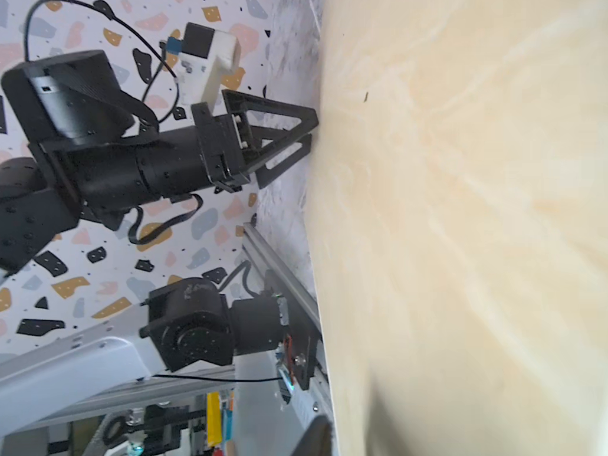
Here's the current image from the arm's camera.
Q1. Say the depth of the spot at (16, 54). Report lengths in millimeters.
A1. Roughly 676 mm.

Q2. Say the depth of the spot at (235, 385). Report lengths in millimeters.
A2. Roughly 856 mm.

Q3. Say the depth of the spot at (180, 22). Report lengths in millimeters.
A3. Roughly 714 mm.

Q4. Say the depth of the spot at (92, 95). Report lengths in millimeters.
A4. Roughly 356 mm.

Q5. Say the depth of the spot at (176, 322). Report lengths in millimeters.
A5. Roughly 464 mm.

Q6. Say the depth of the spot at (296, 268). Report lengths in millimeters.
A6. Roughly 525 mm.

